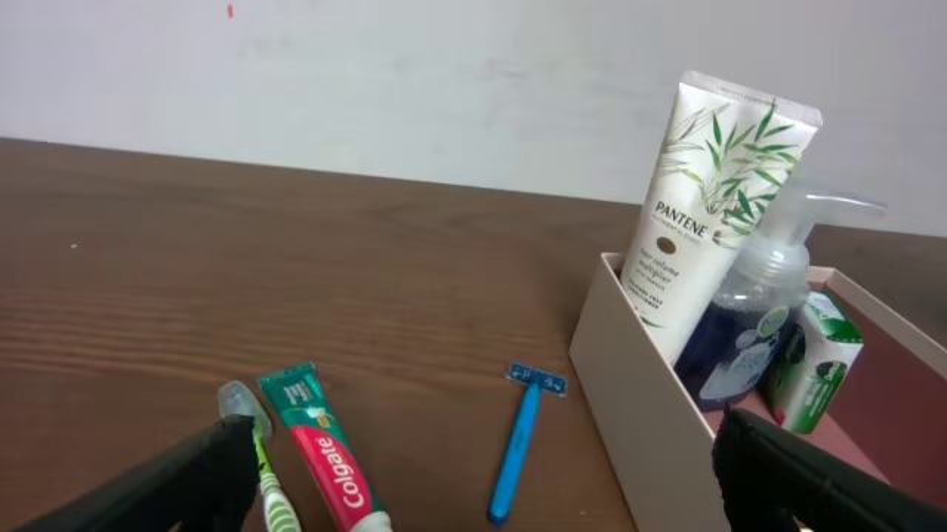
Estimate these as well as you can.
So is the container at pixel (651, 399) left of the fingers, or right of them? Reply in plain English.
From the hand's current position, the container at pixel (651, 399) is to the right.
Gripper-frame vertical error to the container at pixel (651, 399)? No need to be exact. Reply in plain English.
The TCP, moving up or down in the gripper's own frame to center on the container at pixel (651, 399), needs to go 96 millimetres down.
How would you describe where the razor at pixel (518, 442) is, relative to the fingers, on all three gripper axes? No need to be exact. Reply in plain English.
To land the fingertips on the razor at pixel (518, 442), translate the gripper 24 millimetres to the right, 144 millimetres down and 136 millimetres forward.
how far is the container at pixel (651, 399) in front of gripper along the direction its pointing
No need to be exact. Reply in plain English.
Along where the gripper points, the separation between its tips and the container at pixel (651, 399) is 119 millimetres.
